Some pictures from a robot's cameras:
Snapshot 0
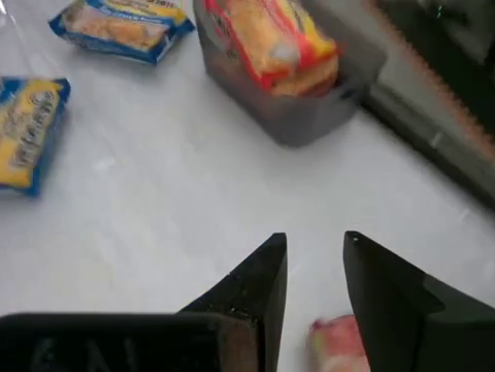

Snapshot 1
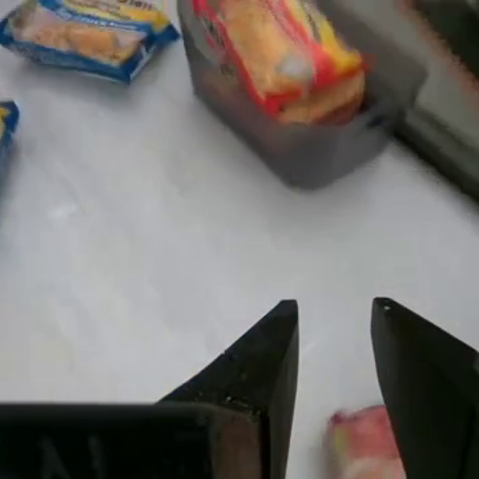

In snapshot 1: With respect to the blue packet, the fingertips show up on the right side of the frame.
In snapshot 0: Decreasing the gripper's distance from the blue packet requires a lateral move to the left.
